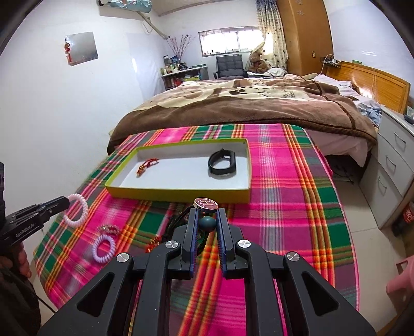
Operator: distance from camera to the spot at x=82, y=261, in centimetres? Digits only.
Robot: 18.0
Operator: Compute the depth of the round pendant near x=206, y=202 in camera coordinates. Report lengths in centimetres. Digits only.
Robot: 13.0
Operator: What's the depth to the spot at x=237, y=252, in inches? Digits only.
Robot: 2.8
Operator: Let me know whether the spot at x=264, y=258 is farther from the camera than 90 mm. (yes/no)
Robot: no
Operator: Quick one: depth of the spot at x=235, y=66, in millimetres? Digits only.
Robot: 2267
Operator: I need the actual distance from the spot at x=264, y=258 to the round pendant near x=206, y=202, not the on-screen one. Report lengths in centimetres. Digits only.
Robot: 7.5
